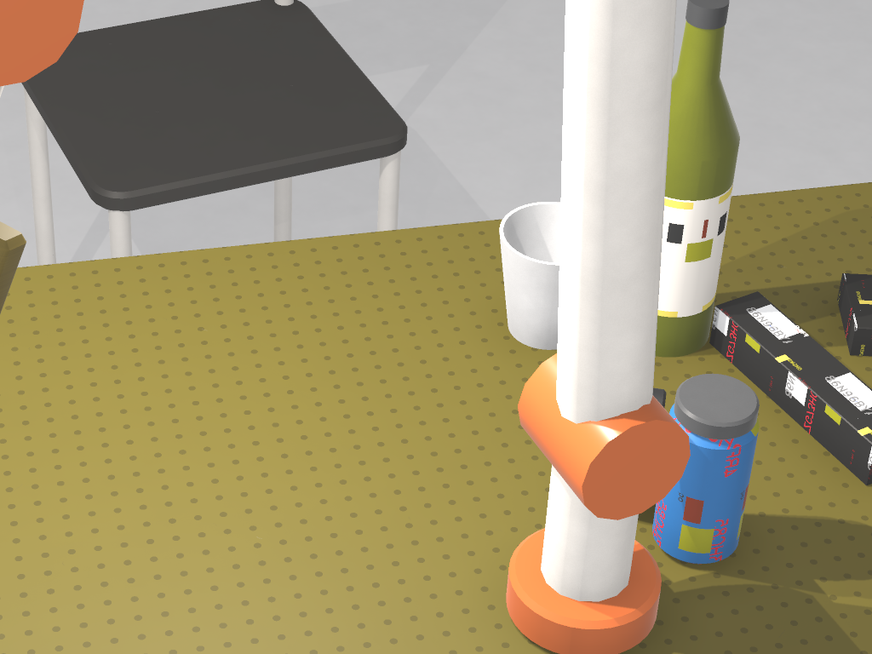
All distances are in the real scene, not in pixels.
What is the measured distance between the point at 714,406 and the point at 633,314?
18.9cm

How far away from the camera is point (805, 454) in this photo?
162.0 cm

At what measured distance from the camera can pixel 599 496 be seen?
1.35 metres

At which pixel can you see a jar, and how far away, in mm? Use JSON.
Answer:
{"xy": [711, 469], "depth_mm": 1457}

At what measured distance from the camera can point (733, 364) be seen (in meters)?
1.70

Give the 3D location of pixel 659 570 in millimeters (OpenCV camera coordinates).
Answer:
(153, 166, 1466)

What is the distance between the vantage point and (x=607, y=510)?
1.36 m

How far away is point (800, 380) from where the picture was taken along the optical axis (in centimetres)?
163.0

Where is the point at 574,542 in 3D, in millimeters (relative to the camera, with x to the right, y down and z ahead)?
(91, 141, 1405)

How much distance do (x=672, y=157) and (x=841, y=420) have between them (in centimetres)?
23.3

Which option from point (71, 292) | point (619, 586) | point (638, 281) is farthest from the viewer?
point (71, 292)

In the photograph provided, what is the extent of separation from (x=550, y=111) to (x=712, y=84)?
222.2 cm

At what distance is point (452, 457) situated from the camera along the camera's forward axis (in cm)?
159.7

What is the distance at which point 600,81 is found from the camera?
3.881 ft

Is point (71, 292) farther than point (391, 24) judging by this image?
No

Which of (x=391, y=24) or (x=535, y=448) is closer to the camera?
(x=535, y=448)

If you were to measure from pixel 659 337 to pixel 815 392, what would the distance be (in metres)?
0.14

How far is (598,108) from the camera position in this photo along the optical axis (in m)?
1.20
